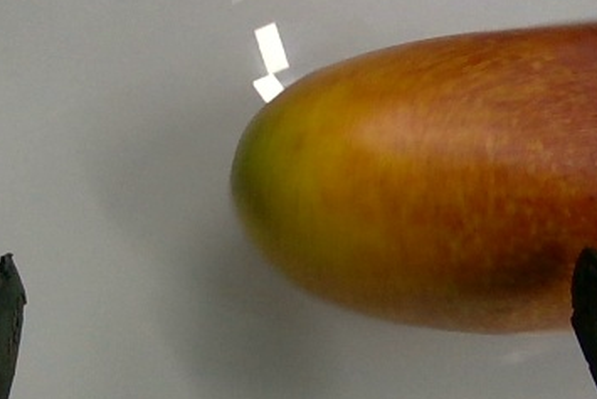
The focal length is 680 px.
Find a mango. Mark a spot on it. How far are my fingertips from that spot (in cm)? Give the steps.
Where the fingertips would meet: pixel (291, 283), depth ≈ 10.0 cm
Mango: pixel (429, 180), depth ≈ 10.8 cm
Ahead = object depth - fingertip depth = 10.8 - 10.0 = 0.8 cm
Right of the fingertips ≈ 2.3 cm
Down from the fingertips ≈ -1.5 cm
Total distance = sqrt(ahead^2 + right^2 + down^2) = sqrt(0.8^2 + 2.3^2 + (-1.5)^2) = 2.9 cm
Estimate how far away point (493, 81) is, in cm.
11.1
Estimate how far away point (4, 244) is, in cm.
17.7
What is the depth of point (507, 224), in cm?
10.7
